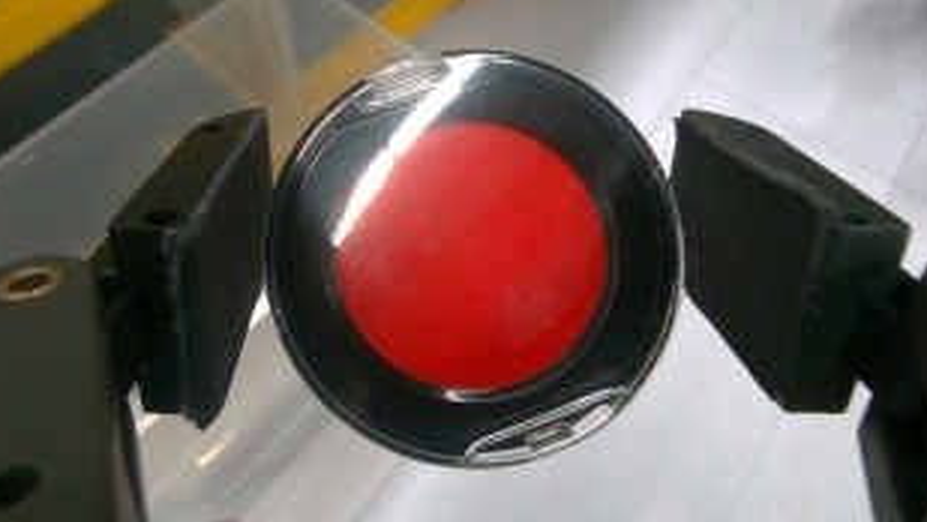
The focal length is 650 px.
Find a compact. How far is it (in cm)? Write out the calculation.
Location: (475, 238)
Endpoints: (474, 52), (474, 466)
Size in the image = 466 − 52 = 414 px
True size ≈ 5.6 cm
Depth = focal length × true size / size in the image = 650 × 5.6 / 414 = 8.8 cm
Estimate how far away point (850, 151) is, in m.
0.28
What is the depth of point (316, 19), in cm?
17.8
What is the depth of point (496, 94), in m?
0.09
